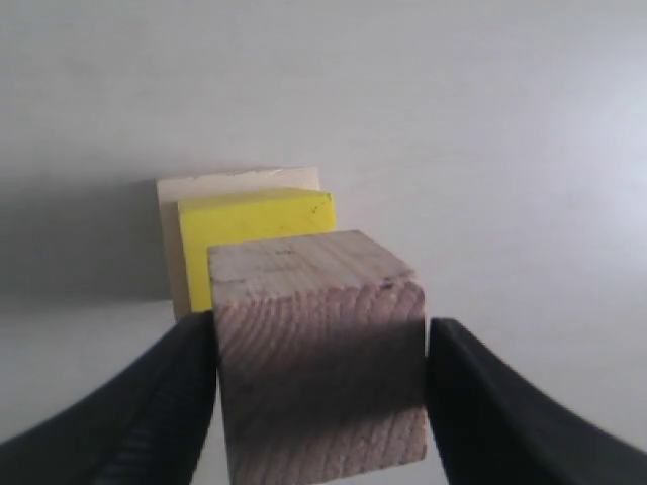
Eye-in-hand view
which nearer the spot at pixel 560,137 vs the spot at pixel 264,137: The spot at pixel 264,137
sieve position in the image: Not found
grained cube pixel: 313,333
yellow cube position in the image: 252,216
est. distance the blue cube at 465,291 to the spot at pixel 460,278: Can't see any blue cube
